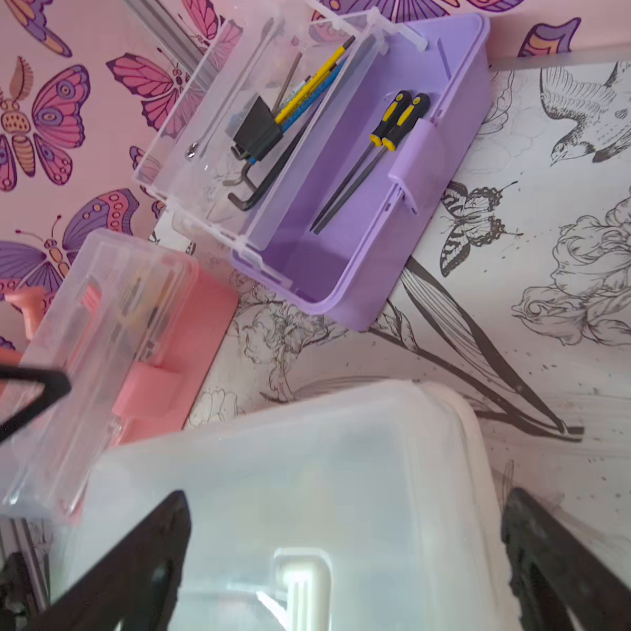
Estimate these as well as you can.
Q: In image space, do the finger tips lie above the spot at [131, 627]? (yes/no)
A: Yes.
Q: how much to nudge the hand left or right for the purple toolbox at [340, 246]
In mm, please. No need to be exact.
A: 8mm left, more or less.
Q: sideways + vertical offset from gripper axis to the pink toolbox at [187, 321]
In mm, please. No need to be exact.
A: Move 170mm left and 91mm down.
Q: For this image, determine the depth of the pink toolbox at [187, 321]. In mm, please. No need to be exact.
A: The pink toolbox at [187, 321] sits about 376mm away.
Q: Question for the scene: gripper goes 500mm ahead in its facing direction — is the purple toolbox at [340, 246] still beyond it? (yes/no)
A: no
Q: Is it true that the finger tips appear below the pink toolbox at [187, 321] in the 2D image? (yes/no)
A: Yes.
